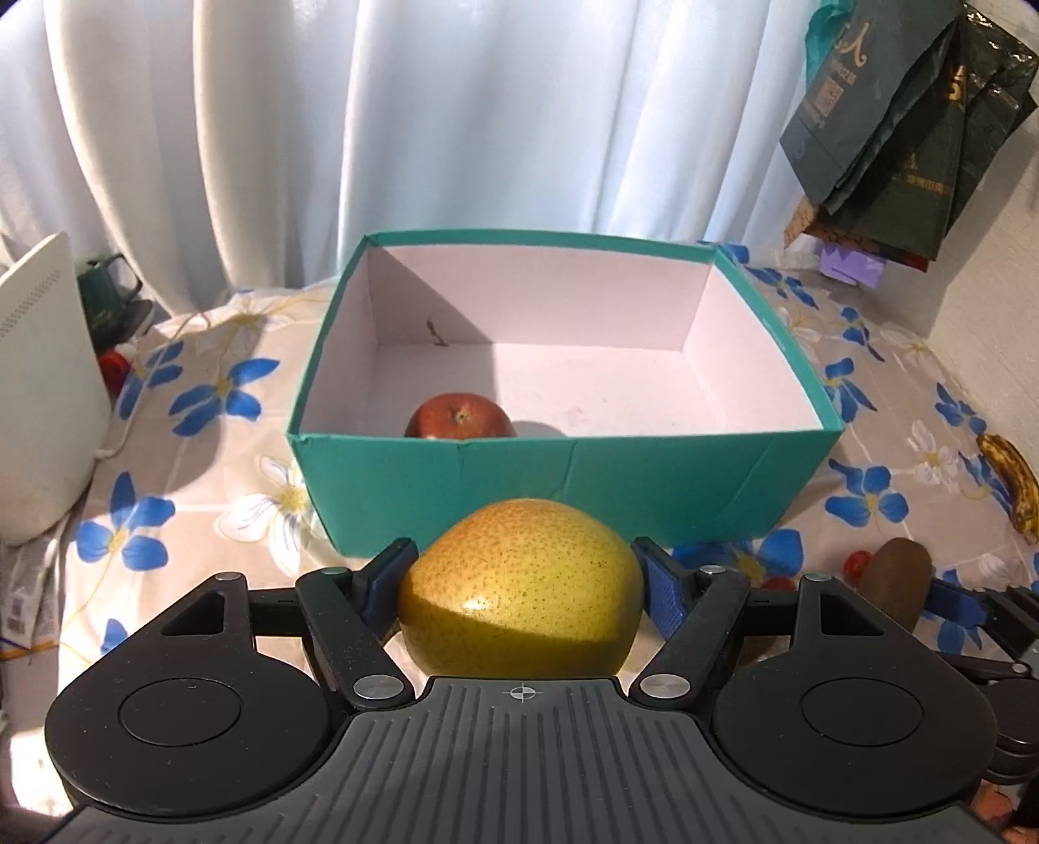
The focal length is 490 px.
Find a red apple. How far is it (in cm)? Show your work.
Pixel: (460, 419)
Endpoints: (412, 416), (508, 416)
Size in the image = 508 - 412 = 96 px
Physical size ≈ 5.7 cm
Depth = focal length * physical size / size in the image = 490 * 5.7 / 96 = 29.1 cm
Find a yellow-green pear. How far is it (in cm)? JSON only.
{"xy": [520, 585], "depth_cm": 10.0}
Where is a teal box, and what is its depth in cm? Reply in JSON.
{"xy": [552, 481], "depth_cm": 22.9}
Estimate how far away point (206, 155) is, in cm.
32.0
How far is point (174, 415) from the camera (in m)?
0.332
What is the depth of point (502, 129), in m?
0.454
